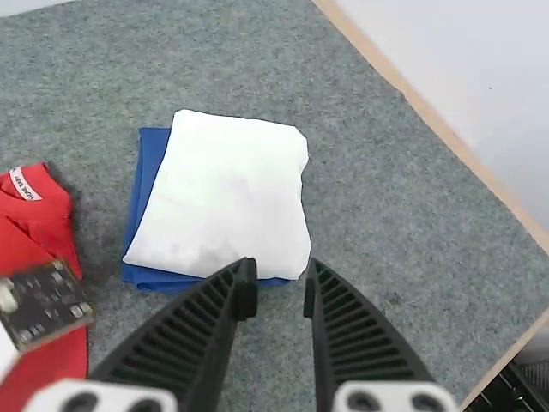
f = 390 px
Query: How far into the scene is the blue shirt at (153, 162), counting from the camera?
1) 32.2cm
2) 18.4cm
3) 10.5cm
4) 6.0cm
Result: 1
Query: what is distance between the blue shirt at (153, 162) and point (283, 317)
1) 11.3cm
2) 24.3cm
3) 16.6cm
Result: 3
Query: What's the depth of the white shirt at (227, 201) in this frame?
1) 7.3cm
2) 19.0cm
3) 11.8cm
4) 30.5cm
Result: 4
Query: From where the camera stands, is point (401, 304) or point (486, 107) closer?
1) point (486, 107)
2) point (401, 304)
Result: 2
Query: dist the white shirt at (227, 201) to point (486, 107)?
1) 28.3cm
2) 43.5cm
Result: 1
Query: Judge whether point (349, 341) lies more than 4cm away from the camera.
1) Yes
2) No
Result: 1
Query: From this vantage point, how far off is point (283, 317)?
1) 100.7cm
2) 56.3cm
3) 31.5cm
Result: 3
